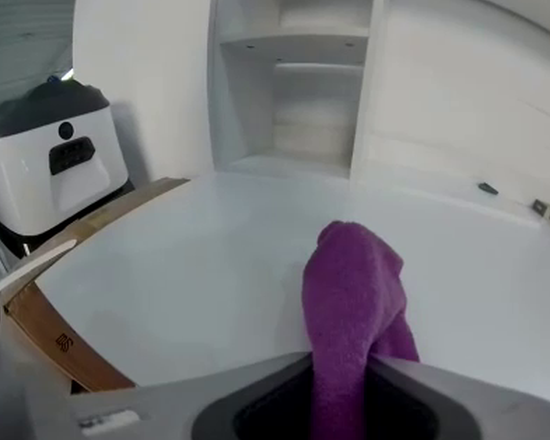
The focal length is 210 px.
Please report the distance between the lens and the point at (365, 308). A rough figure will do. 86 millimeters
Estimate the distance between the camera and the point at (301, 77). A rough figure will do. 512 millimeters
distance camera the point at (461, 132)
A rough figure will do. 385 millimeters
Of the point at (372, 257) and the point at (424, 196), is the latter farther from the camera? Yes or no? yes
